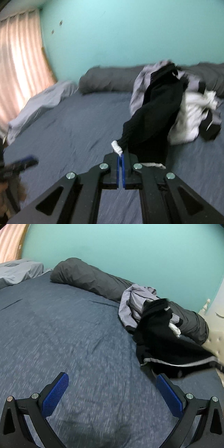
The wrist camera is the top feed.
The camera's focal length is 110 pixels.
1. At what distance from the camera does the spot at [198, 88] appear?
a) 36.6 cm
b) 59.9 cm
a) 36.6 cm
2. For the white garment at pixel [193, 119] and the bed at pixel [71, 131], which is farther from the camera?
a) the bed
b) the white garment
a) the bed
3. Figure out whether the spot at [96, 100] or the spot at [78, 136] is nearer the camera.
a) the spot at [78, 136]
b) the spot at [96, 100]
a) the spot at [78, 136]
